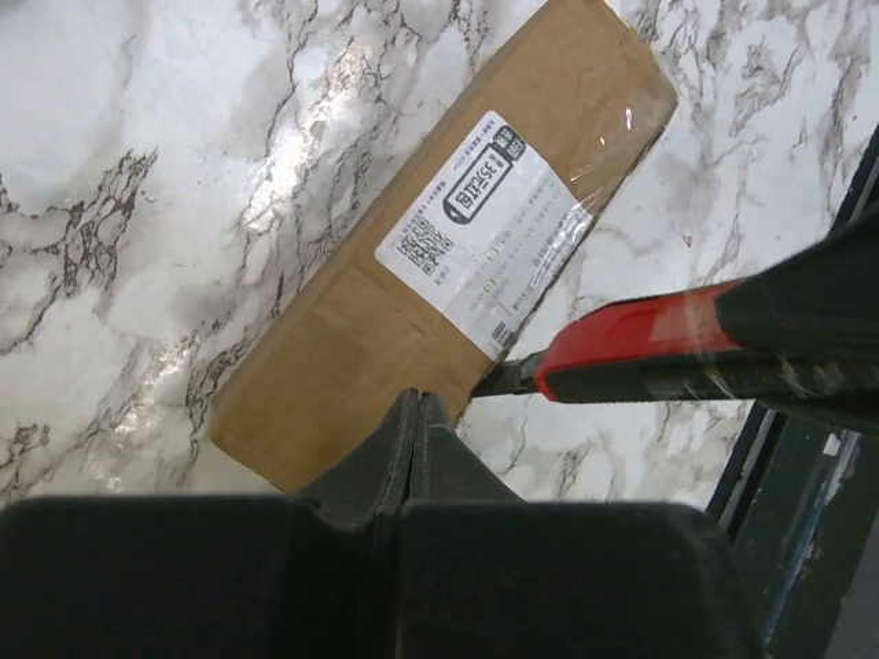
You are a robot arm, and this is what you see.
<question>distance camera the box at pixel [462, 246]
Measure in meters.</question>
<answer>The camera is 0.200 meters from the box at pixel [462, 246].</answer>
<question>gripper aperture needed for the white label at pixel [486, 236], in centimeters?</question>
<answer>Looks like 6.0 centimeters.</answer>
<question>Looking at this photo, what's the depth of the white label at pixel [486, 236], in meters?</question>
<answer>Roughly 0.204 meters.</answer>
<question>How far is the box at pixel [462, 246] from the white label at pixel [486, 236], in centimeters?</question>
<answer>Somewhere around 1.1 centimeters.</answer>
